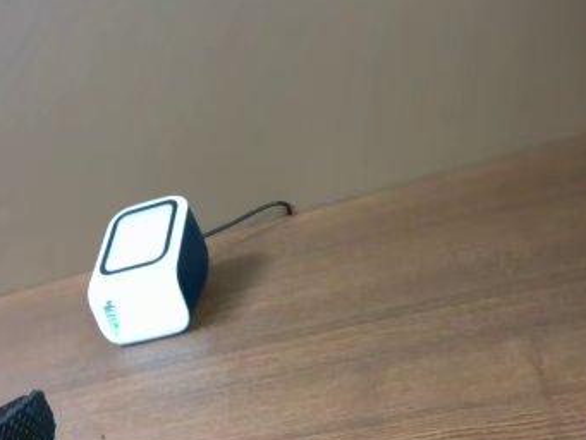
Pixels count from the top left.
I'd like to know the distance between the surface at (447,346) and the surface at (305,81). Use cm.
32.6 centimeters
i need the depth for the surface at (323,35)
Use cm.
55.9 centimeters
Say whether the white scanner near (143,270) is located less than 20 centimeters from the camera that shot this.
no
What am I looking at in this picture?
A boxy white and dark blue device with a black cable sits on a brown wood-grain surface against a plain greyish-beige wall.
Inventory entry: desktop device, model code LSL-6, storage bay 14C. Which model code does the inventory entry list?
LSL-6
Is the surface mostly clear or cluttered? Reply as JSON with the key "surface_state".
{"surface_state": "mostly clear"}
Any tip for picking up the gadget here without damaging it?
Lift gently, don't tug its cable
Depth to the surface at (447,346), please. Use cm.
37.0 centimeters
